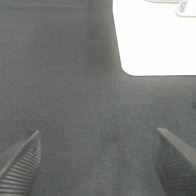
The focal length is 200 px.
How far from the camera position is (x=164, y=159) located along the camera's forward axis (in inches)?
4.23

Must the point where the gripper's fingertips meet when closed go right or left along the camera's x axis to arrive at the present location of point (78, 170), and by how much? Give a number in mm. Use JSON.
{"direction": "left", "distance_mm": 32}

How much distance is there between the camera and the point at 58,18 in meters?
0.610

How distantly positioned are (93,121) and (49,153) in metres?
0.100

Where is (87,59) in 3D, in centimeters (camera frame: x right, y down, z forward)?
(-2.7, -9.7, 50.8)

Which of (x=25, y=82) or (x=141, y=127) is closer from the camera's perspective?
(x=141, y=127)

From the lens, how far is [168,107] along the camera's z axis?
16.82 inches

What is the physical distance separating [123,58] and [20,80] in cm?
24.1

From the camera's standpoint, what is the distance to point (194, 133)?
1.291ft

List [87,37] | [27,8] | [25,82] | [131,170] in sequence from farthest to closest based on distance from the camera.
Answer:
[27,8] > [87,37] > [25,82] > [131,170]

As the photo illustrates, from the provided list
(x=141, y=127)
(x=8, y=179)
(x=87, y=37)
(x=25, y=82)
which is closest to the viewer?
(x=8, y=179)

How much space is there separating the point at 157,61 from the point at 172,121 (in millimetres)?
130

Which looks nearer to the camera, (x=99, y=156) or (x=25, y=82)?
(x=99, y=156)

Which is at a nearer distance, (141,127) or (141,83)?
(141,127)

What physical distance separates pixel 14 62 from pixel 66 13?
241 millimetres

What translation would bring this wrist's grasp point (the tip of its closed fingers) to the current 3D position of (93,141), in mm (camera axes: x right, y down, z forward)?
(-8, 53, 258)

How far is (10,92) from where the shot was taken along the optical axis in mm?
443

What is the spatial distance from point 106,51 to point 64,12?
21.7 cm

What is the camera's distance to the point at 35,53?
0.517 metres

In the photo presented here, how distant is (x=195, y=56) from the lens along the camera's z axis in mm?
428

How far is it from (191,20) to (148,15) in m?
0.076

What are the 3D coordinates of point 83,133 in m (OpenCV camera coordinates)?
(-0.028, 0.066, 0.389)

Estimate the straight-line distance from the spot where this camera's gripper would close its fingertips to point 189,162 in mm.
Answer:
54

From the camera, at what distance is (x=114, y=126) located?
0.398 meters

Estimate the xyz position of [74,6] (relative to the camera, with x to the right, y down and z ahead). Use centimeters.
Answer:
(-7.4, -29.5, 65.2)

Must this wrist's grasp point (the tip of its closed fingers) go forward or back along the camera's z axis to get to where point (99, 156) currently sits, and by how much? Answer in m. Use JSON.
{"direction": "forward", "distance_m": 0.242}

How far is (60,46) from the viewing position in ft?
1.754
